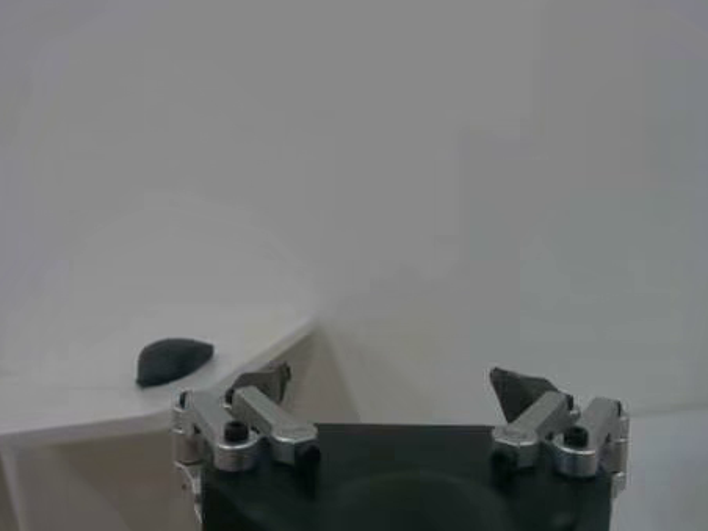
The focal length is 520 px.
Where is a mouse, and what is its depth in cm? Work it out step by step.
Pixel: (173, 356)
Edges: (138, 362), (205, 362)
Size in the image = 205 - 138 = 67 px
Actual size ≈ 7.1 cm
Depth = focal length × actual size / size in the image = 520 × 7.1 / 67 = 55.1 cm
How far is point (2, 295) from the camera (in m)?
0.868
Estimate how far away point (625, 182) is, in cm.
63.5
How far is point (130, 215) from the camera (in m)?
0.795
